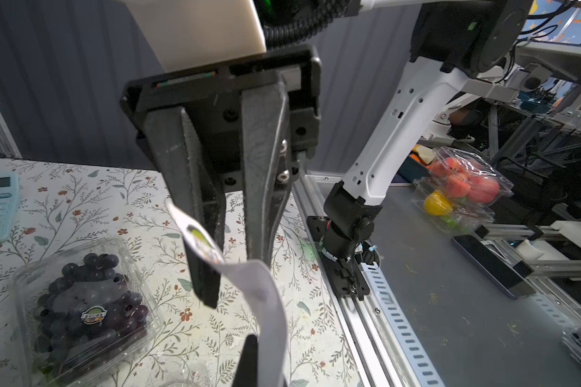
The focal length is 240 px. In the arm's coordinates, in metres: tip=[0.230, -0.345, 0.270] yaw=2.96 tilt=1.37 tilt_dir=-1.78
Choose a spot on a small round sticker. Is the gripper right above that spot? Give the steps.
Small round sticker: pixel (93, 314)
Going straight down, the gripper lands at: (257, 344)
Gap right in the picture ≈ -0.165 m
Gap up in the picture ≈ 0.100 m
Picture right, in the arm's axes = (cos(yaw), sin(yaw)) = (cos(2.96), sin(2.96)) = (-0.984, 0.181)
Picture up, in the arm's axes = (-sin(yaw), cos(yaw)) = (-0.181, -0.984)
Move = gap right × picture right + gap up × picture up = -0.165 × (-0.984, 0.181) + 0.100 × (-0.181, -0.984) = (0.144, -0.128) m
Target = tip + move = (0.230, -0.345) + (0.144, -0.128) = (0.374, -0.473) m
Distance to move = √(0.144² + (-0.128)²) = 0.193 m
Lined up (within 0.02 m)? 0.193 ≥ 0.02, so no
